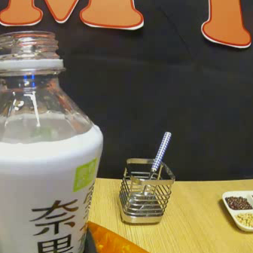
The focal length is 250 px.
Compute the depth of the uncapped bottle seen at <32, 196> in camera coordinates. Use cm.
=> 7.9 cm
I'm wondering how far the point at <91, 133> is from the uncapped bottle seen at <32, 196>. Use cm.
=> 3.4 cm
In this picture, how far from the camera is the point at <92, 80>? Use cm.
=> 52.4 cm
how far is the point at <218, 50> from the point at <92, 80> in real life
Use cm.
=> 32.1 cm
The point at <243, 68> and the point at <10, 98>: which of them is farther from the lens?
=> the point at <243, 68>
